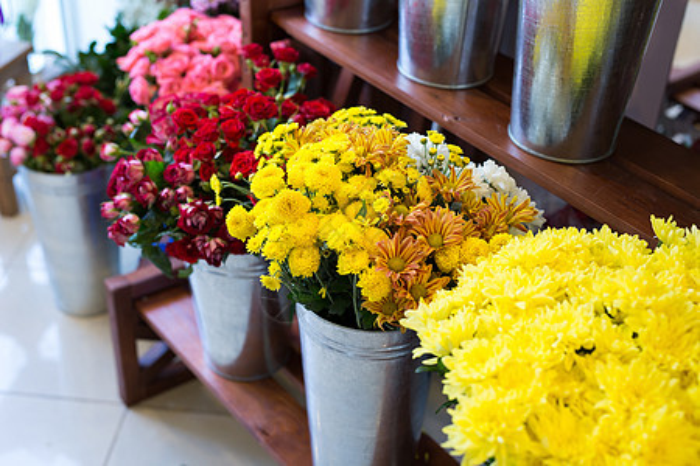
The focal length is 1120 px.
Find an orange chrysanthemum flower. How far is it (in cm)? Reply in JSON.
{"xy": [437, 227], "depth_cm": 146.1}
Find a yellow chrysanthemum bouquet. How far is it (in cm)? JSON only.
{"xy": [367, 216], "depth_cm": 147.1}
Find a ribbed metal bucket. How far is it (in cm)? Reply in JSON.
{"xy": [73, 236], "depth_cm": 236.3}
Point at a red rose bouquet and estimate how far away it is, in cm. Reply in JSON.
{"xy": [203, 162], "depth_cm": 175.3}
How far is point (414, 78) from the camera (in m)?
1.729
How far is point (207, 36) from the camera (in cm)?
217.5
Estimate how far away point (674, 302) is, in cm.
129.3
